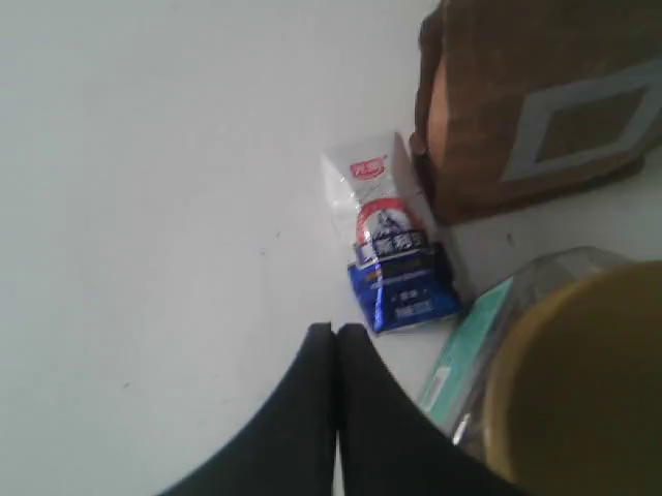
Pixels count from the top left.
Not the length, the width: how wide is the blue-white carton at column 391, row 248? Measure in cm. 4.9 cm
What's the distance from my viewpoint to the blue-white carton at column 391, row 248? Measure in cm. 25.0 cm
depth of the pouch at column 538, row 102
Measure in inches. 7.9 in
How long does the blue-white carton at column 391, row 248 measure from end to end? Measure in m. 0.101 m
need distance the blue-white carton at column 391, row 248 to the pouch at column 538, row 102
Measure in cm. 9.2 cm
